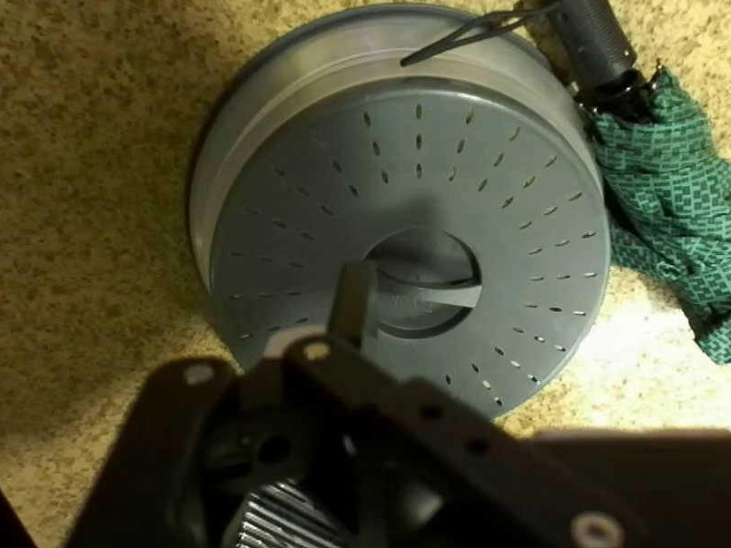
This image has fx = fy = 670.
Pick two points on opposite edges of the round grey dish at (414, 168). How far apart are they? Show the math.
Physical span ≈ 22.7 cm
Opposite edges: (196, 158), (607, 239)
Span in pixels = sqrt((607 - 196)^2 + (239 - 158)^2) = 419 px
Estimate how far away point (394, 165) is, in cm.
31.8
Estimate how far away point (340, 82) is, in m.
0.321
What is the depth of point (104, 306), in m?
0.415
